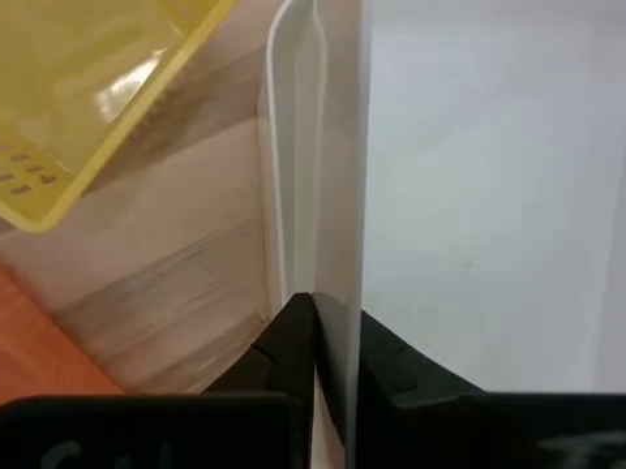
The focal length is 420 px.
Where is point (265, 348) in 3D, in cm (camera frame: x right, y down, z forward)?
(-0.8, 2.0, 7.3)

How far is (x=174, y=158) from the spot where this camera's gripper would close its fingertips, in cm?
13.1

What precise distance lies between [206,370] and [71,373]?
0.070 meters

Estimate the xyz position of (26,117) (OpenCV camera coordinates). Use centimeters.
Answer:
(-13.2, -5.4, 18.3)

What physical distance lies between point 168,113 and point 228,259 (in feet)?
0.260

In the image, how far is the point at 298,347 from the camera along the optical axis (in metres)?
0.074

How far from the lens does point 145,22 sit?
0.190 meters

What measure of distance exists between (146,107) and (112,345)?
0.131 m

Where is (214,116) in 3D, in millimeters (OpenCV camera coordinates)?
(-49, -59, 206)

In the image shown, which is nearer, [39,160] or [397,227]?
[39,160]

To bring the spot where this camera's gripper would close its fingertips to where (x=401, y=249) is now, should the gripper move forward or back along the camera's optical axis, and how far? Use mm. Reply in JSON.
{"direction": "forward", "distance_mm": 117}

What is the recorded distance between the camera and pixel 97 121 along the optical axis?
192 mm

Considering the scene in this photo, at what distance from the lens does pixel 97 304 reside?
20.6 centimetres

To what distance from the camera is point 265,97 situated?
21.1 centimetres

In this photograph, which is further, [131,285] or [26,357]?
[131,285]

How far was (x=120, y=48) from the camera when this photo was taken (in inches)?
7.46

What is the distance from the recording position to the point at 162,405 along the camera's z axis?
34 mm

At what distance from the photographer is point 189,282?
217 millimetres

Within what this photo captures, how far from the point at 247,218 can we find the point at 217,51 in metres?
0.083

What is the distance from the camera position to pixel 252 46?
206 millimetres

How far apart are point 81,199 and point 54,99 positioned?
48 millimetres

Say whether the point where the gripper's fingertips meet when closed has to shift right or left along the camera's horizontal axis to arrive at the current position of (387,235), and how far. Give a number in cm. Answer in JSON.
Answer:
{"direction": "right", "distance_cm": 3.8}

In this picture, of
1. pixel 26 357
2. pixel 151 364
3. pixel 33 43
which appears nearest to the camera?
pixel 26 357

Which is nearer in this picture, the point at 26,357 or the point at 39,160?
the point at 26,357

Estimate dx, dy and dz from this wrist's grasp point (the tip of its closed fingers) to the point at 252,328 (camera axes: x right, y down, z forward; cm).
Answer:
(-3.4, 3.2, 12.1)

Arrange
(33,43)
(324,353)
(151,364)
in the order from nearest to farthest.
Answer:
1. (324,353)
2. (33,43)
3. (151,364)

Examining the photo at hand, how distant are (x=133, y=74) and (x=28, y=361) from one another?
0.134m
